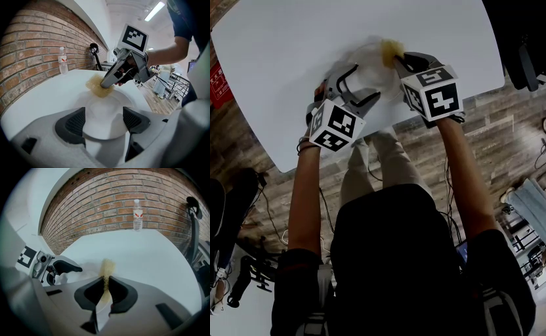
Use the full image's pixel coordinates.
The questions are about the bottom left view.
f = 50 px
Q1. Tell me if the surface at 135,262 is nearer to the camera than 30 cm. Yes or no?
A1. yes

Q2. I'd like the distance from the camera to the surface at 86,249.
A2. In camera coordinates, the surface at 86,249 has a depth of 29.5 cm.

Q3. Figure out the depth difference between the surface at 105,250 and the closer surface at 147,270
A3. The surface at 105,250 is farther from the camera than the surface at 147,270 by 12.3 cm.

Q4. What distance is the surface at 130,275 from the camera at?
A4. Measured from the camera, the surface at 130,275 is 12.5 cm away.

Q5. Say the depth of the surface at 96,248.
A5. The distance between the lens and the surface at 96,248 is 27.1 cm.

Q6. Is the surface at 101,279 at less than 7 cm from the camera? Yes or no?
A6. no

